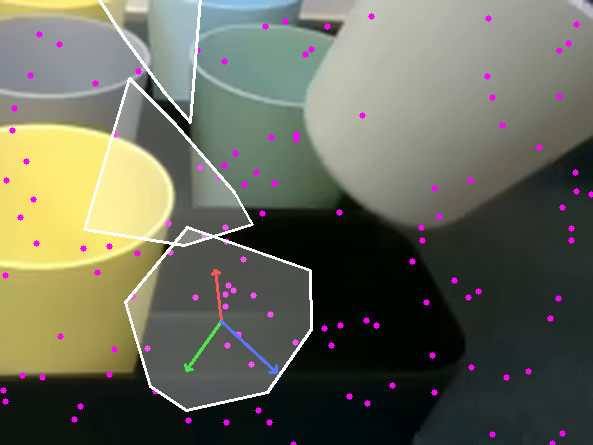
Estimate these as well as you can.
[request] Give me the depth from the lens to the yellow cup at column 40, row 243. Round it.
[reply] 12 inches.
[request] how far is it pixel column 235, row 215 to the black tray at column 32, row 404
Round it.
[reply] Close to 4 inches.
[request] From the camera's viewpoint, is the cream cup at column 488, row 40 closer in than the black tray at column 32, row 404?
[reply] Yes
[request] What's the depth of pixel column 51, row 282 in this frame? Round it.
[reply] Its depth is about 9 inches.
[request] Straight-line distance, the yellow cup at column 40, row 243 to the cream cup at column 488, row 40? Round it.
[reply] They're about 7 inches apart.
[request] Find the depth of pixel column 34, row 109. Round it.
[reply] Pixel column 34, row 109 sits about 12 inches away.
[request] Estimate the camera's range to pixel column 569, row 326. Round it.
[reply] It's roughly 16 inches from the lens.
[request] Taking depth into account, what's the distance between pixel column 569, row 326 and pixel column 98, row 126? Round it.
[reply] Just about 8 inches.
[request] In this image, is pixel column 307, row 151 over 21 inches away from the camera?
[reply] No
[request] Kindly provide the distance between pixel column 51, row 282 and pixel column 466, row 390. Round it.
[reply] Somewhere around 7 inches.
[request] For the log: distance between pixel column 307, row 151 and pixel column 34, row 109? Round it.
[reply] I get 4 inches.
